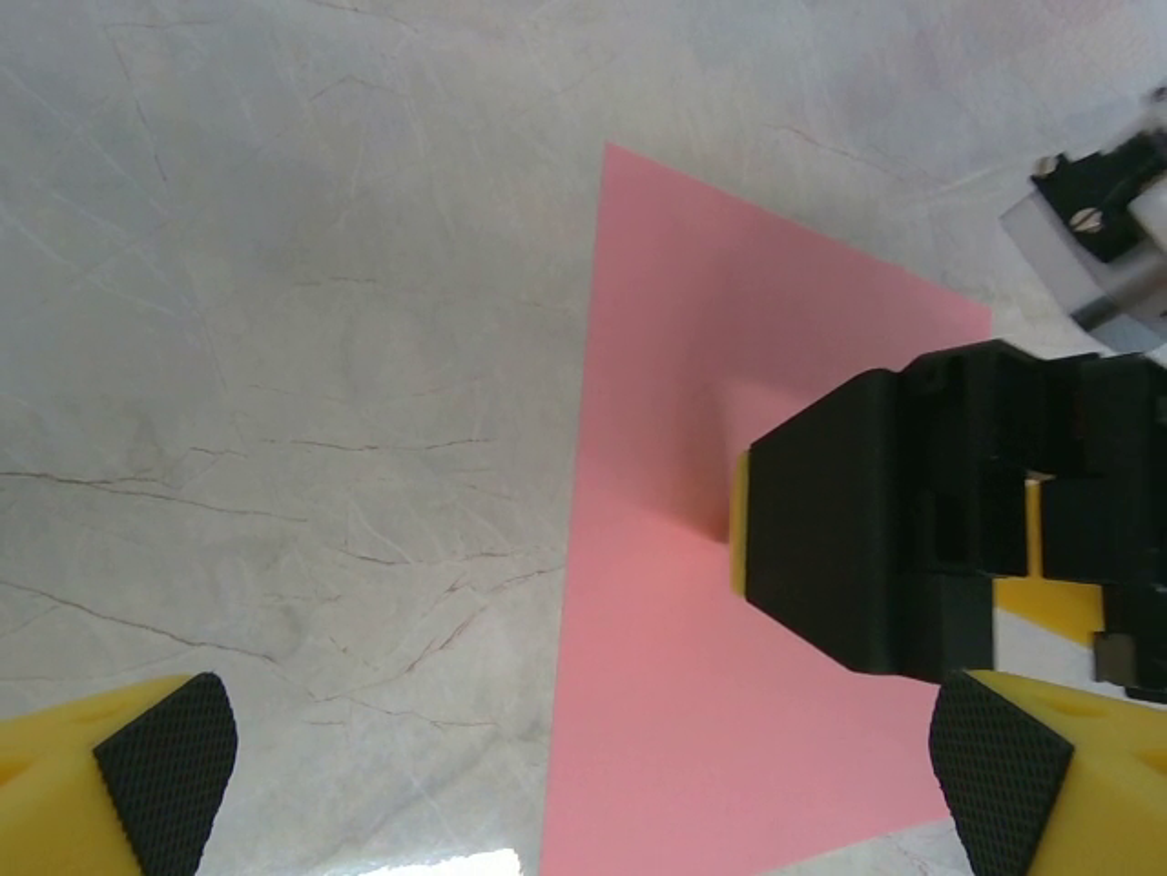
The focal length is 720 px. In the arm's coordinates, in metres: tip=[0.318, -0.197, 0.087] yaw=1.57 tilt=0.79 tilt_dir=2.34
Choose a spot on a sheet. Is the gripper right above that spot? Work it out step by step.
Sheet: pixel (712, 639)
Spot straight below the gripper: (382, 628)
Gap right in the image ≈ 0.095 m
Gap up in the image ≈ -0.014 m
Image right, in the arm's axes = (cos(yaw), sin(yaw)) = (cos(1.57), sin(1.57)) = (0.001, 1.000)
Image up, in the arm's axes = (-sin(yaw), cos(yaw)) = (-1.000, 0.001)
Move = gap right × image right + gap up × image up = 0.095 × (0.001, 1.000) + (-0.014) × (-1.000, 0.001) = (0.014, 0.095) m
Target = tip + move = (0.318, -0.197) + (0.014, 0.095) = (0.332, -0.102) m
Length of the move = √(0.014² + 0.095²) = 0.096 m
Lined up (within 0.02 m)? 0.096 ≥ 0.02, so no
